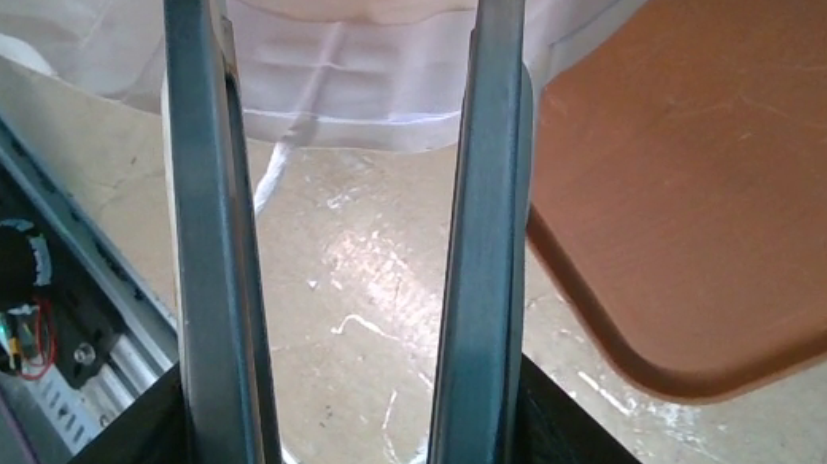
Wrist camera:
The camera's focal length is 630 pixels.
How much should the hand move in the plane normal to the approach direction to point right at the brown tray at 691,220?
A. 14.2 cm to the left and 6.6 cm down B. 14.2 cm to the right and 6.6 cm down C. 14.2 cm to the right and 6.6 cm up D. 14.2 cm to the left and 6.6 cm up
B
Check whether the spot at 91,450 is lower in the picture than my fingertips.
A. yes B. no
A
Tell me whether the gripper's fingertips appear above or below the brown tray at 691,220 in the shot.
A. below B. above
A
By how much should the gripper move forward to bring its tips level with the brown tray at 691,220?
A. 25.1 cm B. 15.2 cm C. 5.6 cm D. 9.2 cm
B
